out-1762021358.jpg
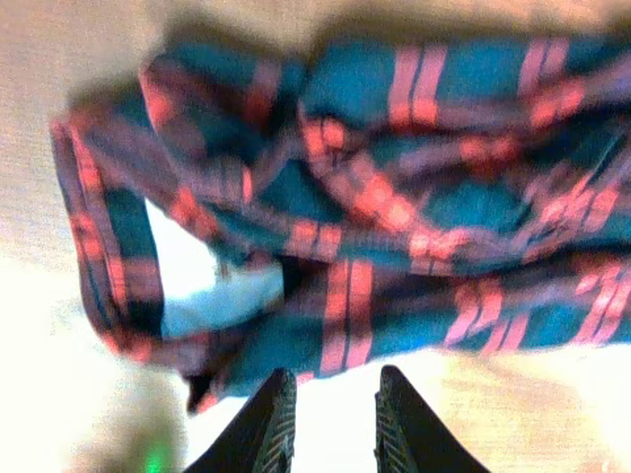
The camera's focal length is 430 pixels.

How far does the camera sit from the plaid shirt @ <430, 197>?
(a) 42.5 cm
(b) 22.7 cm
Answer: (b)
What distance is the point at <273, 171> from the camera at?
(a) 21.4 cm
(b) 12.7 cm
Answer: (a)
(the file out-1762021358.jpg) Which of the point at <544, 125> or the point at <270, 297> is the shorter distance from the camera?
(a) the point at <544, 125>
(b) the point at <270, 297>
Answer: (a)
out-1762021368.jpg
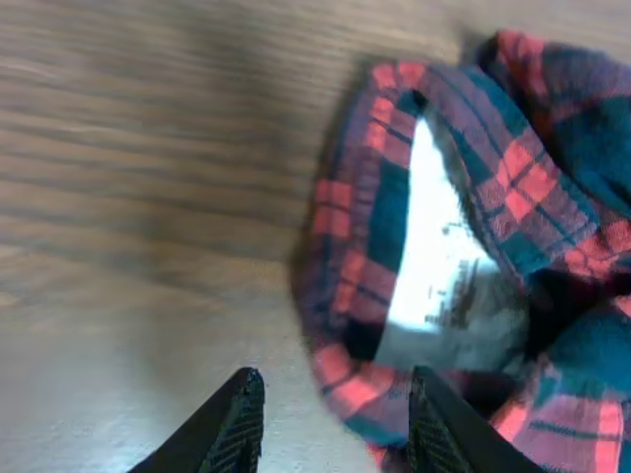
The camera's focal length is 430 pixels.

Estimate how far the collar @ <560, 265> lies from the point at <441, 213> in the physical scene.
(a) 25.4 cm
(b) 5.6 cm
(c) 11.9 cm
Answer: (b)
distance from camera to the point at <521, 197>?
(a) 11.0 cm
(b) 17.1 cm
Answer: (b)
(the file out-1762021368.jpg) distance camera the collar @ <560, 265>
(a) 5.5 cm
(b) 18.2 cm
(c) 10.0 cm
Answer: (b)
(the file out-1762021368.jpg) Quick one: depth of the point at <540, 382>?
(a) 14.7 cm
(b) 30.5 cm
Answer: (a)
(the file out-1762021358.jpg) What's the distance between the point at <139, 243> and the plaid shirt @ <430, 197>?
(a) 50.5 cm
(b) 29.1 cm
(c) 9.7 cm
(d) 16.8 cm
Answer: (d)
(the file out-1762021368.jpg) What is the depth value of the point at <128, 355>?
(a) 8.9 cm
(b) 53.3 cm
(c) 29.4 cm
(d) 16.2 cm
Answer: (d)
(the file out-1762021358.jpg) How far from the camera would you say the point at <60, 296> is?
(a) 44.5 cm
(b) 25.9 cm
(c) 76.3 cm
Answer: (b)
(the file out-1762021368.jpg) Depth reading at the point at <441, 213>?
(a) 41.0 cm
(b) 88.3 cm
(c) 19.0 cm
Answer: (c)
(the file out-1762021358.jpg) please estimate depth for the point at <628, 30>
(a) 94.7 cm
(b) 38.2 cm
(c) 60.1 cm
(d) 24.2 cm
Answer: (d)
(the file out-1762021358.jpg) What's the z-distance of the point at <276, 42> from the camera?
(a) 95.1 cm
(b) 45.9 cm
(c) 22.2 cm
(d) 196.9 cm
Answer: (c)
